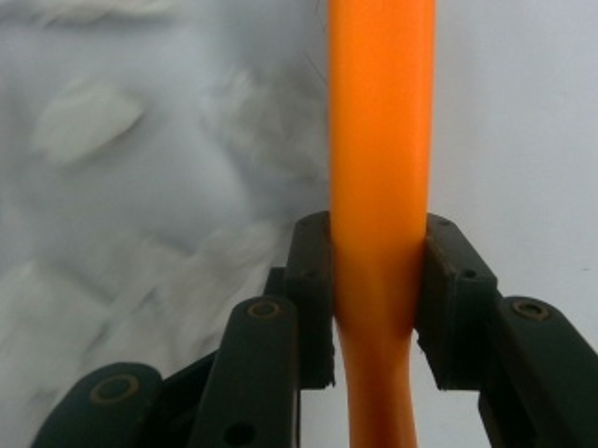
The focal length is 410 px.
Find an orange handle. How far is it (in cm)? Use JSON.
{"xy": [382, 28], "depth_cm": 7.8}
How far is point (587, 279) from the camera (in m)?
0.19
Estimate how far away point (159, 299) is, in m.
0.14
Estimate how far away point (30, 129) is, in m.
0.13
